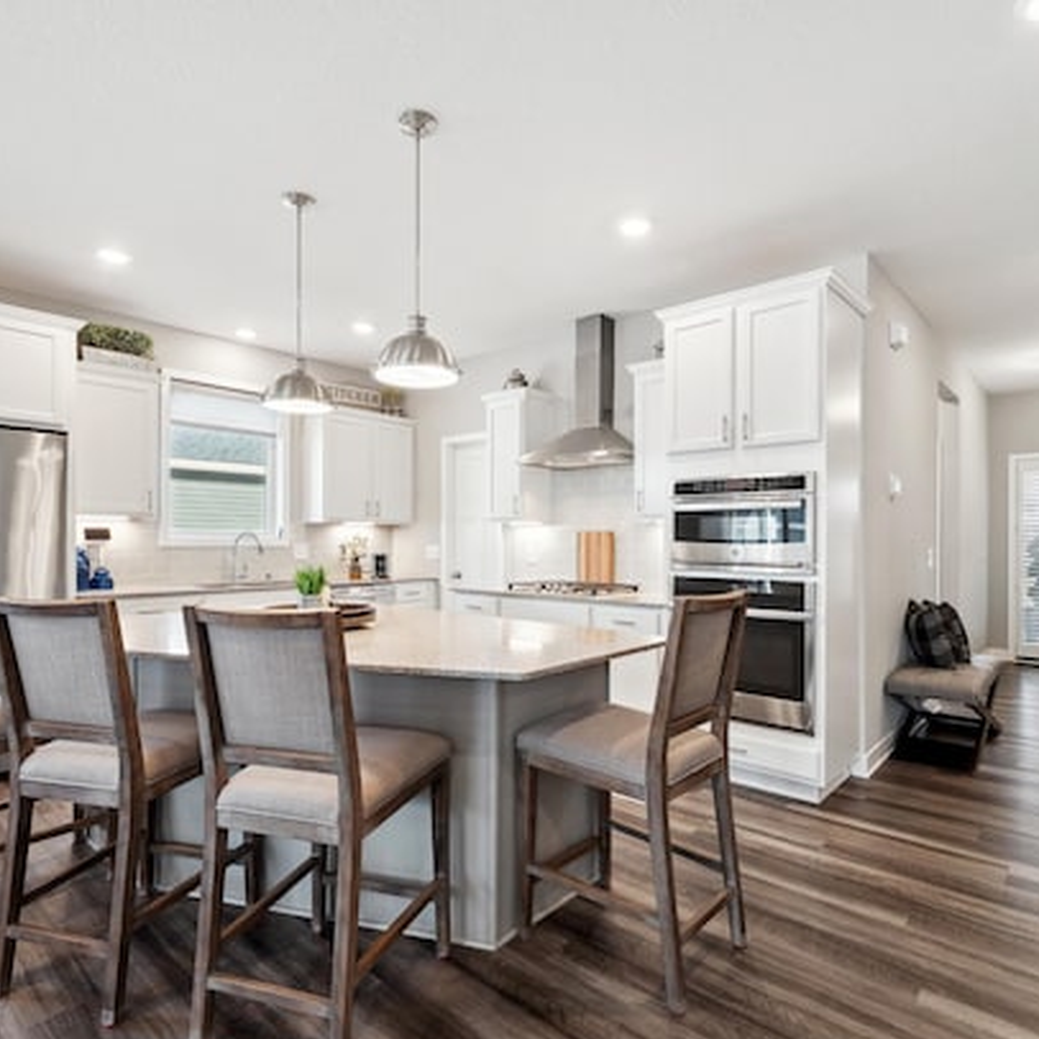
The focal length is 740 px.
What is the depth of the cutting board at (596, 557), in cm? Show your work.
Opposite edges: (596, 530), (596, 584)
Actual size ≈ 38.7 cm
Size in the image = 584 - 530 = 54 px
Depth = focal length × actual size / size in the image = 740 × 38.7 / 54 = 530.3 cm
